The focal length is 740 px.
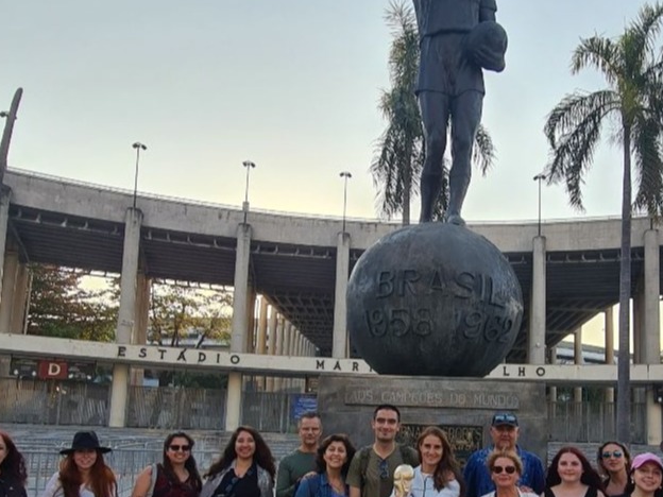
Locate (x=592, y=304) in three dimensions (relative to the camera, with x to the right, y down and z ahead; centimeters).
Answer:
(1399, 297, 3826)

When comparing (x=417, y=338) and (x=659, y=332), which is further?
(x=659, y=332)

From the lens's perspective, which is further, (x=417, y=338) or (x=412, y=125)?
(x=412, y=125)

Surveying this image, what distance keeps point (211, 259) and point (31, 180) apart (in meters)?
8.47

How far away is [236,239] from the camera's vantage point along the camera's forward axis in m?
32.2

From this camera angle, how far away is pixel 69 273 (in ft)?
140

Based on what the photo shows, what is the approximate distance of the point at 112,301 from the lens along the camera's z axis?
44.5 m

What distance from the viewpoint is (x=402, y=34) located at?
23270 mm

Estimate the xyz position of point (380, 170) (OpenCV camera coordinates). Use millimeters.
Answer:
(1608, -2489, 23726)

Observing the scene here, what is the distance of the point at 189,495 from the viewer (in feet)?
15.3

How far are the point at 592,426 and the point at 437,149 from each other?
2423 centimetres

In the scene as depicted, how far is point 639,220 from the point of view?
99.0 ft

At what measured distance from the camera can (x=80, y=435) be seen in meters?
4.72

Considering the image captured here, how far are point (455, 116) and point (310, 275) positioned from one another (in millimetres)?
30199

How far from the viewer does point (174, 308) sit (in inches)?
1878

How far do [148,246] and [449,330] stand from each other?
2963 cm

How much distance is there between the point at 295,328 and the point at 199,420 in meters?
27.6

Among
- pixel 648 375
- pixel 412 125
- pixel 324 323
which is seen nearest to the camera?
pixel 412 125

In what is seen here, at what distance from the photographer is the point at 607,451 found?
4.26 m

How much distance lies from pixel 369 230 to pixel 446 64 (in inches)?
1009

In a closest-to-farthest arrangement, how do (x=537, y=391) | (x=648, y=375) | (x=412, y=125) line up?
1. (x=537, y=391)
2. (x=412, y=125)
3. (x=648, y=375)

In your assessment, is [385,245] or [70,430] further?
[70,430]

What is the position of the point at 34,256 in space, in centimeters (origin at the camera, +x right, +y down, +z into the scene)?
(-1361, 43, 3553)
